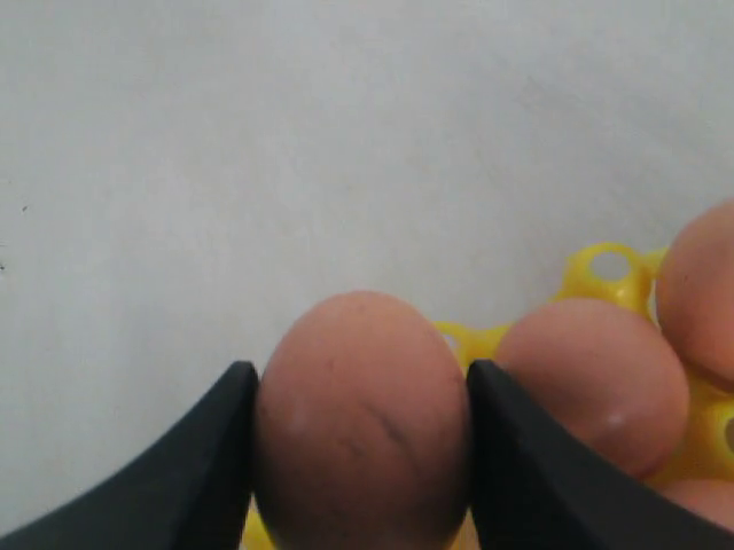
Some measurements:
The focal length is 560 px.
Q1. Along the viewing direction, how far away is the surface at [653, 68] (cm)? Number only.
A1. 23.5

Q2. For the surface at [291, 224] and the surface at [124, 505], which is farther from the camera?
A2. surface at [291, 224]

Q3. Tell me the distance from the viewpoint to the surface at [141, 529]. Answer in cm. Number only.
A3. 6.3

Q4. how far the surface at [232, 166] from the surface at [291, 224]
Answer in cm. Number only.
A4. 5.2

